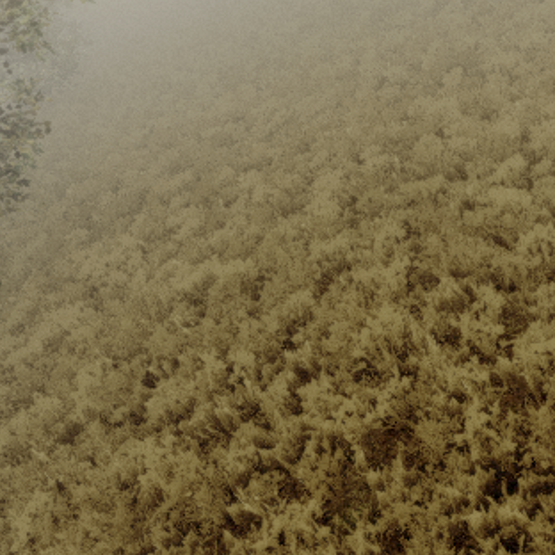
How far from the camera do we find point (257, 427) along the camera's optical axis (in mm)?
6836

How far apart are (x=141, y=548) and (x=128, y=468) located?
1017mm

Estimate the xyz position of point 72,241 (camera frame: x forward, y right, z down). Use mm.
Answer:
(13623, -4521, -952)

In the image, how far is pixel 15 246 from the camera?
1507cm

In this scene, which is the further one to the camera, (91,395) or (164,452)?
(91,395)

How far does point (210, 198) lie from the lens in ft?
38.9

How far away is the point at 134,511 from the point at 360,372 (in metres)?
2.81

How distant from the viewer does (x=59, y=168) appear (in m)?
19.6

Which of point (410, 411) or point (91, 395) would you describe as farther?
point (91, 395)

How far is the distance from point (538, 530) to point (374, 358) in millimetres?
2773

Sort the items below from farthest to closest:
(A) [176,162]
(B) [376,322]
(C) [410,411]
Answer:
(A) [176,162]
(B) [376,322]
(C) [410,411]

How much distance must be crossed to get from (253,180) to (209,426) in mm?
5312

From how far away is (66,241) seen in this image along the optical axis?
1380cm

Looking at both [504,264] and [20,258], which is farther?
[20,258]

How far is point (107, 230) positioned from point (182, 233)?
3149 mm

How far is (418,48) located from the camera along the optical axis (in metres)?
13.3

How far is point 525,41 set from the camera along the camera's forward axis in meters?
11.0

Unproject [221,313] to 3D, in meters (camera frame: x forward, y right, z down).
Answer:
(8.88, -0.77, 0.46)

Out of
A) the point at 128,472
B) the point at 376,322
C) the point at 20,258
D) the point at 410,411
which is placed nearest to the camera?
the point at 410,411

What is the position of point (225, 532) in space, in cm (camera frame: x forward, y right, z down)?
(593, -42, 227)

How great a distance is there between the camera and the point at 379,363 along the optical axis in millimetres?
6719

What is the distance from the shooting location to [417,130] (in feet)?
32.4

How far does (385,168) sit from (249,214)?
280cm
